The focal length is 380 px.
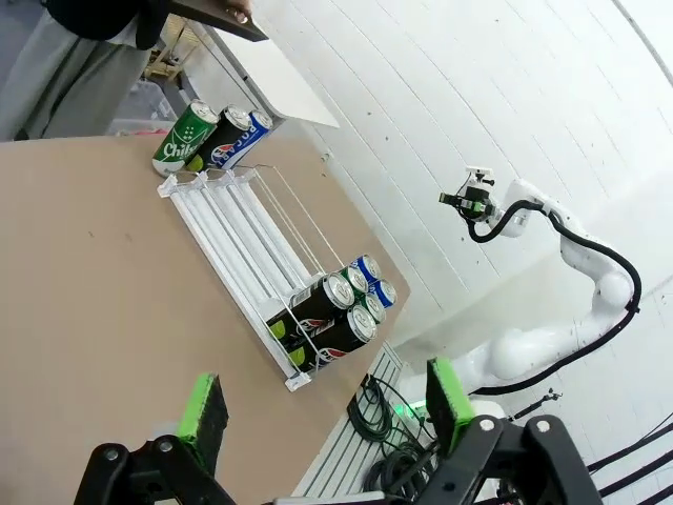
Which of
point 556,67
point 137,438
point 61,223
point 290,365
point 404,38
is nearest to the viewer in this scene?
point 137,438

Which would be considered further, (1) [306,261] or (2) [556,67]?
(2) [556,67]

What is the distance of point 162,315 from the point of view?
1.470 feet

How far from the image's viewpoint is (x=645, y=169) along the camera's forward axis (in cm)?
145.0

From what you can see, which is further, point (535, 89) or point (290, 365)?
point (535, 89)

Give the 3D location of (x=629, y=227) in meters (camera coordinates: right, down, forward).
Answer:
(1.512, -0.149, 1.541)

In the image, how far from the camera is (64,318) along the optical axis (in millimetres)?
336

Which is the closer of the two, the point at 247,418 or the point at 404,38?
the point at 247,418

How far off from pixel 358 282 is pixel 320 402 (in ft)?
0.67

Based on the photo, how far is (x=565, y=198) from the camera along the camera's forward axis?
1677 mm

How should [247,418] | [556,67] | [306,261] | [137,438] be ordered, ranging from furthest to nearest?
[556,67], [306,261], [247,418], [137,438]

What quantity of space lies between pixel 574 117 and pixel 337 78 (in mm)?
1311

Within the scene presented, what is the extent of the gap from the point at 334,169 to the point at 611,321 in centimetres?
166.9

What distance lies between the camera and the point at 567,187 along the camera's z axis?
165.9 centimetres

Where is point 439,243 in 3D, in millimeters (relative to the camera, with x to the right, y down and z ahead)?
(560, -72, 1997)

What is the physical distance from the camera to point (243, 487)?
0.39m

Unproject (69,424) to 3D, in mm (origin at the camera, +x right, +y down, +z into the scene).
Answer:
(-258, 163, 282)

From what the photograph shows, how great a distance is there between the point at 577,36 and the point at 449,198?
1462mm

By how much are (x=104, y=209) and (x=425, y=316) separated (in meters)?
1.90

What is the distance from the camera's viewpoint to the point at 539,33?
1529 millimetres

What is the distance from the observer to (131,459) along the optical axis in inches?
3.46

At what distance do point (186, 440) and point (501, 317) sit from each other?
208.8cm

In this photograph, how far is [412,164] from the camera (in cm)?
196.5
